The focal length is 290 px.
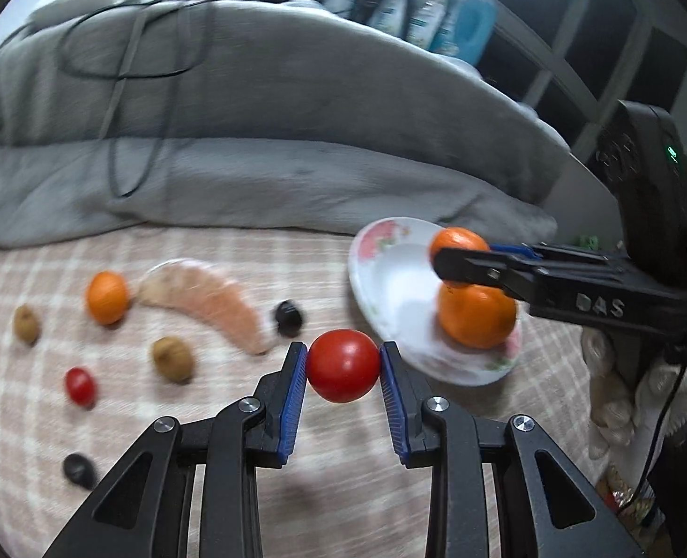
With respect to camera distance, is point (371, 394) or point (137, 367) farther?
point (371, 394)

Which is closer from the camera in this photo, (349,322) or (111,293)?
(111,293)

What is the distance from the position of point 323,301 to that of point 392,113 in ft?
0.654

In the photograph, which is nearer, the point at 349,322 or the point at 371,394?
the point at 371,394

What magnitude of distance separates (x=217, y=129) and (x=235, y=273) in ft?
0.451

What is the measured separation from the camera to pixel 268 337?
18.4 centimetres

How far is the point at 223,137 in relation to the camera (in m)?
0.232

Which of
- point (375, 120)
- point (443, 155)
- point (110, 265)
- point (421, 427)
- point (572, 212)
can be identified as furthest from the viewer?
point (572, 212)

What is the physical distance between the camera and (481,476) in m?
0.050

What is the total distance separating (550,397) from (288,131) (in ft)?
1.268

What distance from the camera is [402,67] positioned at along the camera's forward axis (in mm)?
216

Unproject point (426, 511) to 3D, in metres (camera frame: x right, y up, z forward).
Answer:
(0.055, -0.156, 0.140)

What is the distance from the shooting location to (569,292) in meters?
0.084

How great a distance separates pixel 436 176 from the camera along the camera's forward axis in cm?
30.8

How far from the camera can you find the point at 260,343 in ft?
0.595

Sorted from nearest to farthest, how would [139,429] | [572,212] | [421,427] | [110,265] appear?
[421,427] < [139,429] < [110,265] < [572,212]

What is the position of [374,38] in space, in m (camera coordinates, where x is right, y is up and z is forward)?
(0.028, 0.216, 0.190)

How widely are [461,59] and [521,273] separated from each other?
0.620m

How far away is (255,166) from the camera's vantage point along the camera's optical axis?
0.737ft

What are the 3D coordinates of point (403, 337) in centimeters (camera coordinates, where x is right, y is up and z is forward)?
(4.5, -4.5, 21.3)

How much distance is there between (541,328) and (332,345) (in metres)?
0.328

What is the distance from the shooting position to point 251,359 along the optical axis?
18.3cm

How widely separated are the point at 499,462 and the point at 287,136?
289 millimetres
